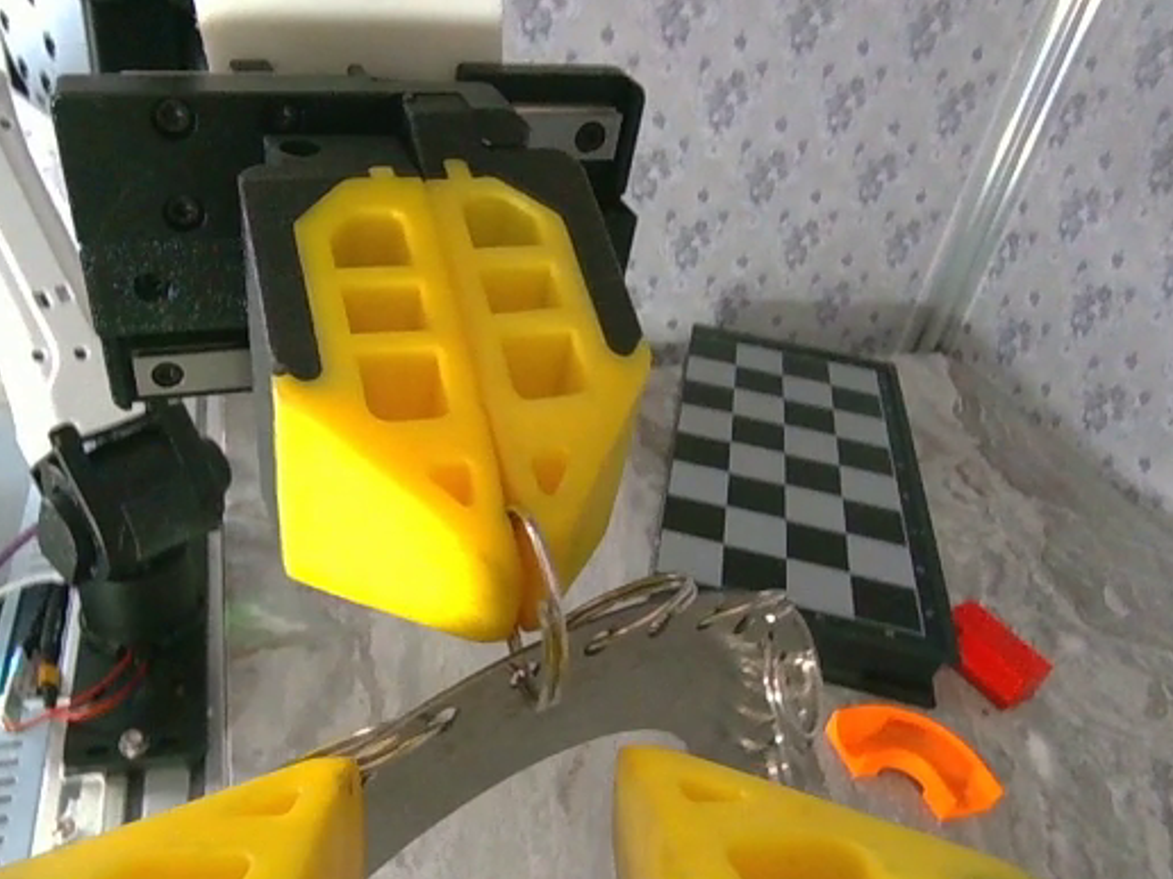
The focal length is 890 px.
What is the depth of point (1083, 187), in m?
0.775
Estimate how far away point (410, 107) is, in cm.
14.2
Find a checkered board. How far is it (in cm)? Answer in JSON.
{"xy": [799, 498], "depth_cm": 61.4}
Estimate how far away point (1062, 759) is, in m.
0.503
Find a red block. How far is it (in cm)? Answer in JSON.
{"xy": [1005, 668], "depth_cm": 52.2}
